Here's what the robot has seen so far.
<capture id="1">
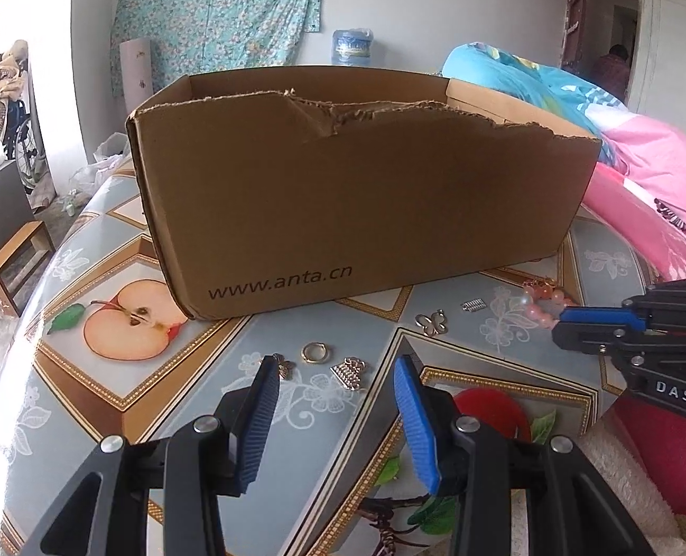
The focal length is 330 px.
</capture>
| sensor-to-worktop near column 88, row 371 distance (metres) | 0.13 |
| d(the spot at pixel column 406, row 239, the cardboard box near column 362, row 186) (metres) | 0.05 |
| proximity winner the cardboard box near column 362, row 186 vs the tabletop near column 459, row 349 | cardboard box |
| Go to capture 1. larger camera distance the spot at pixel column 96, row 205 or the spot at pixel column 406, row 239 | spot at pixel column 96, row 205 |
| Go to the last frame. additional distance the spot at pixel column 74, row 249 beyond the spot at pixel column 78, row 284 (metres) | 0.03 |
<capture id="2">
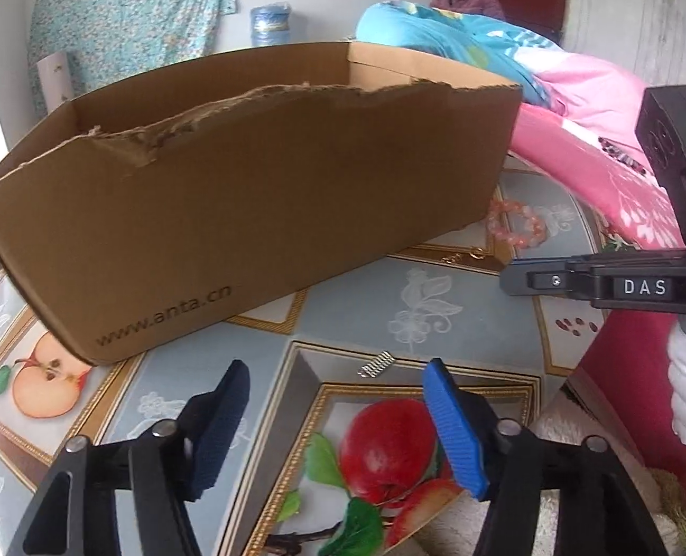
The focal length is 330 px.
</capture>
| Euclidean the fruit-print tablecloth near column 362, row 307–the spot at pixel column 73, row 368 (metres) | 0.17 |
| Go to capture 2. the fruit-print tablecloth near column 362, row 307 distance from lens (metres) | 0.18 |
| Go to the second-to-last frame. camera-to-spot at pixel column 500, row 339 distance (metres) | 0.18 |
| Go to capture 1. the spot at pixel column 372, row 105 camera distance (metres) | 0.12 |
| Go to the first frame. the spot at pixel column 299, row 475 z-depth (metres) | 0.11 |
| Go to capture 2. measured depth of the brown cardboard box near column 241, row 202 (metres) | 0.13 |
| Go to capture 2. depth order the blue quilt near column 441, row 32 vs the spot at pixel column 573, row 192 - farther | blue quilt near column 441, row 32 |
